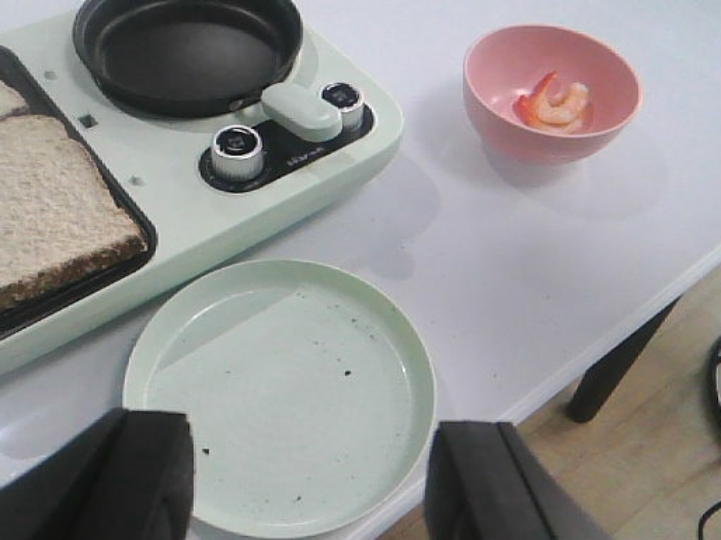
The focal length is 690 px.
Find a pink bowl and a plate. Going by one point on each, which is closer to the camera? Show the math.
Pink bowl: at (509, 59), depth ≈ 57.0 cm
Plate: at (298, 372), depth ≈ 43.3 cm
Comparison: 43.3 < 57.0
Closer to the camera: plate
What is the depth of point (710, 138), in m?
0.58
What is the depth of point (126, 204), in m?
0.43
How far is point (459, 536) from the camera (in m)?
0.10
